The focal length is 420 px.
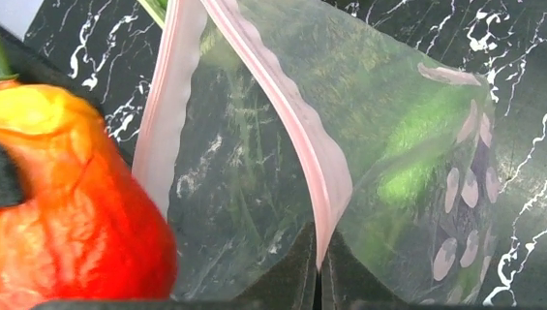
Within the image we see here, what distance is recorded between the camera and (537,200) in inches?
13.84

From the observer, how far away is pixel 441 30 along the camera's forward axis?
411 millimetres

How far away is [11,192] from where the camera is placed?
0.342ft

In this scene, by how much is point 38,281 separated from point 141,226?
28 millimetres

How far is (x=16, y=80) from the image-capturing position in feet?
0.413

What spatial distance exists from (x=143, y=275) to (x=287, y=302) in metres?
0.057

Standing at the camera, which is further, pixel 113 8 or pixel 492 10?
pixel 113 8

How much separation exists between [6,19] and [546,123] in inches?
29.25

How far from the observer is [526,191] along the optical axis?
357 mm

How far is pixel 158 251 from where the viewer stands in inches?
4.99

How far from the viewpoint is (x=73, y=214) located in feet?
0.366

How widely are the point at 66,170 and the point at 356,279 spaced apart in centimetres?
7.8

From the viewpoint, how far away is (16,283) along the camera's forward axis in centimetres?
10.7

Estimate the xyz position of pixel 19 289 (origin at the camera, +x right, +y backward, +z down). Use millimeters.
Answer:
(-61, -107, 33)

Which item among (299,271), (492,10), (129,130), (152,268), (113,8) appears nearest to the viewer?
(299,271)

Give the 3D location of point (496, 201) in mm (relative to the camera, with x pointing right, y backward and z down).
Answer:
(207, -367, 43)

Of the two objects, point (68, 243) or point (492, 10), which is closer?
point (68, 243)
